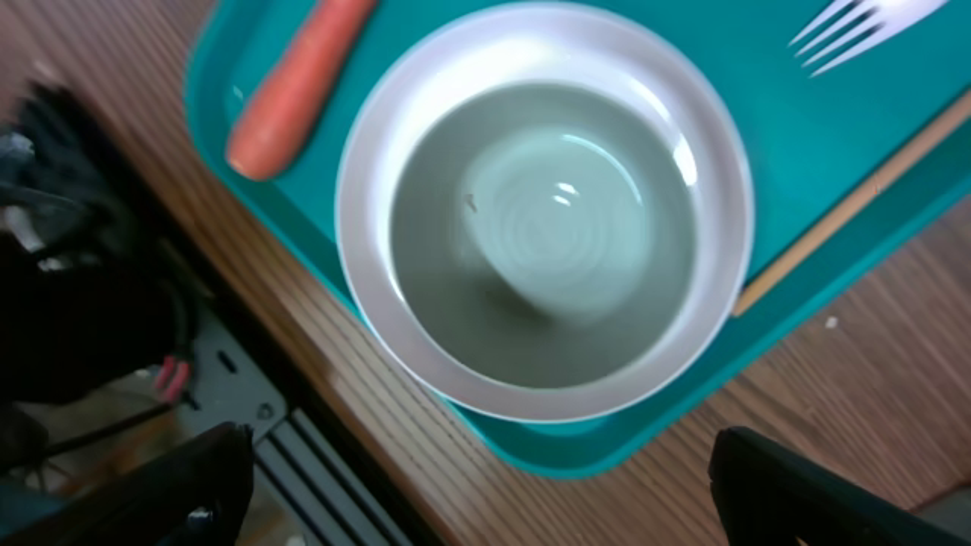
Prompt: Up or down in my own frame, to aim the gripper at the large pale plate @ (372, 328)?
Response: down

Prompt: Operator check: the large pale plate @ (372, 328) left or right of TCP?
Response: left

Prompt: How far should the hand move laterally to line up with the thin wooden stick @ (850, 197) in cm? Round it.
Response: right 15

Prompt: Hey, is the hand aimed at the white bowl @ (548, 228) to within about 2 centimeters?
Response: No.

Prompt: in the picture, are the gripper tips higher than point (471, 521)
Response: Yes.

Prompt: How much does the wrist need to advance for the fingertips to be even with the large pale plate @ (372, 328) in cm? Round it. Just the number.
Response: 14

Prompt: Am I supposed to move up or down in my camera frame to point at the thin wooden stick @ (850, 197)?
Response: up

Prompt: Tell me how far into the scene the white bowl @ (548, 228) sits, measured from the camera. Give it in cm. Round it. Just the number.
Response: 24

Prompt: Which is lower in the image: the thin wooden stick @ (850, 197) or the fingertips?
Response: The fingertips.

